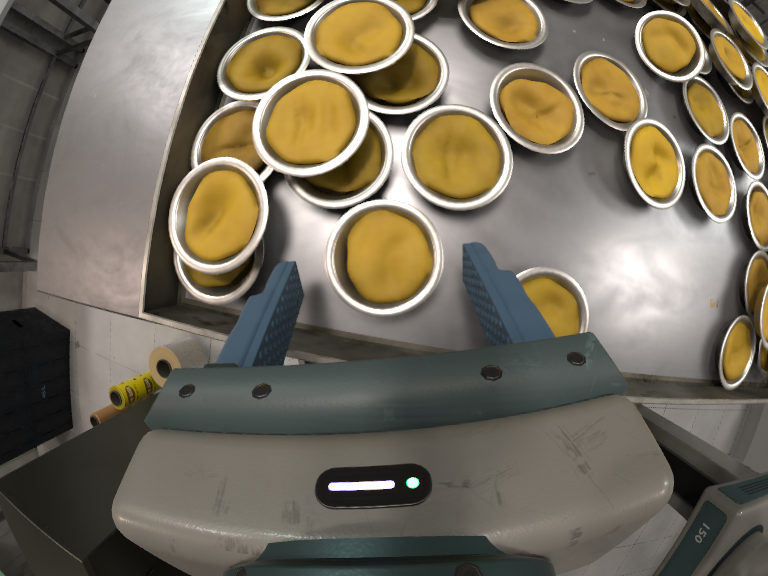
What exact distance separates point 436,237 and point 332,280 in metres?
0.061

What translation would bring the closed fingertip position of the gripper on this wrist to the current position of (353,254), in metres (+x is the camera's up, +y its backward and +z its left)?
(0.010, -0.023, 0.015)

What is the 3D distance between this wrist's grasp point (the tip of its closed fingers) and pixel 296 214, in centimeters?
7.2

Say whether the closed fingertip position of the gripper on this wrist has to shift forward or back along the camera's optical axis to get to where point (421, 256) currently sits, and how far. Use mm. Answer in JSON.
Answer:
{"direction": "forward", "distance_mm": 21}

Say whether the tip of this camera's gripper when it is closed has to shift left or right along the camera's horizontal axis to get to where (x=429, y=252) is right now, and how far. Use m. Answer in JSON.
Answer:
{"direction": "right", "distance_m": 0.026}

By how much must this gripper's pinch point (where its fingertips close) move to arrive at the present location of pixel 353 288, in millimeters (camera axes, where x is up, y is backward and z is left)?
(-9, -30, 15)

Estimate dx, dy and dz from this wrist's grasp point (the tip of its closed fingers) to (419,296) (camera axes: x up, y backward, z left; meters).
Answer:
(-0.013, -0.021, -0.021)

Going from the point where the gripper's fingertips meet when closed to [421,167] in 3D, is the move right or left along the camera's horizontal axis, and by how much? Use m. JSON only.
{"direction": "right", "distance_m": 0.022}

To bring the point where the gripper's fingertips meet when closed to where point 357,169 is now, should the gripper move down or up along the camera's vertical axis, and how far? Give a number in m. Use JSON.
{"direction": "up", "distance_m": 0.057}

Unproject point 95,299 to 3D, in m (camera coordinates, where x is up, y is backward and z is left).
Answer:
(-0.015, -0.334, 0.366)

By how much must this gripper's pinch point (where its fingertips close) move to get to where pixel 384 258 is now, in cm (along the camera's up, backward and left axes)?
(0.7, -2.4, -0.2)

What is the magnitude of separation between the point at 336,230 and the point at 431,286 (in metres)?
0.059

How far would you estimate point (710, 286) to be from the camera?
0.191 m

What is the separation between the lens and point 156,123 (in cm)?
31.9

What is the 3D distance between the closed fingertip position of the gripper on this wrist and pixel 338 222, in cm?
4.1

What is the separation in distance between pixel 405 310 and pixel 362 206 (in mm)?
61

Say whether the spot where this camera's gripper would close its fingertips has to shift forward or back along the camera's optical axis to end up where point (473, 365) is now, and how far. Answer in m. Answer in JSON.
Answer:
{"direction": "back", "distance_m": 0.091}

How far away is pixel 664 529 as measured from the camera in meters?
1.203

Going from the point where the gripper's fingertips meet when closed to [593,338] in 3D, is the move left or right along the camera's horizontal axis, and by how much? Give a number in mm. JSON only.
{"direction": "right", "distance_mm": 53}

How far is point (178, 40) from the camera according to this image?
0.312 metres
